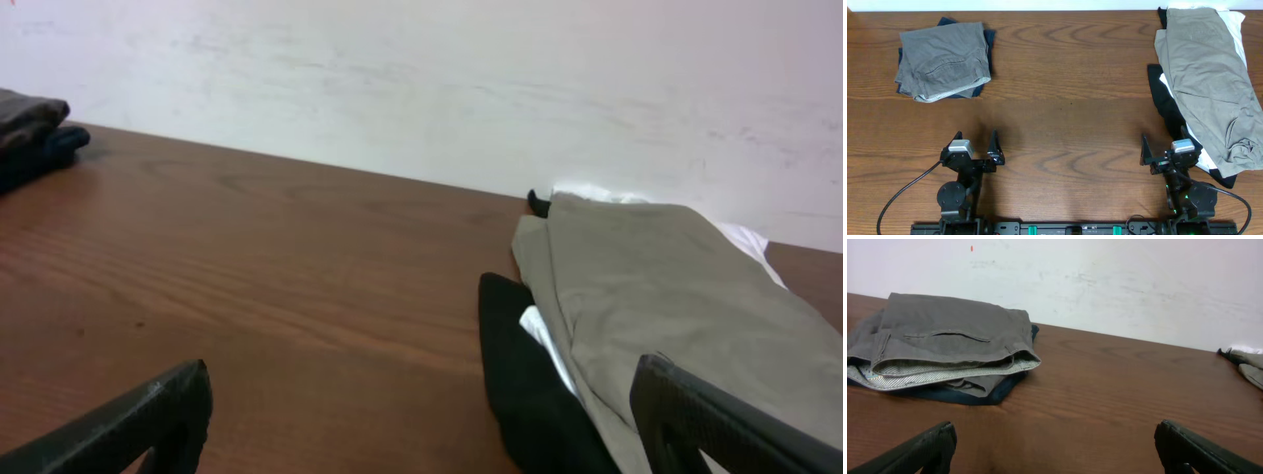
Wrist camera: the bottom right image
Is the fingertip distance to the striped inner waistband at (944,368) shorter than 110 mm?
nope
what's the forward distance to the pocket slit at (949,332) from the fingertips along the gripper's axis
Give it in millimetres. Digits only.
249
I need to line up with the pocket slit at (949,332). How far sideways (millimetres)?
left 171
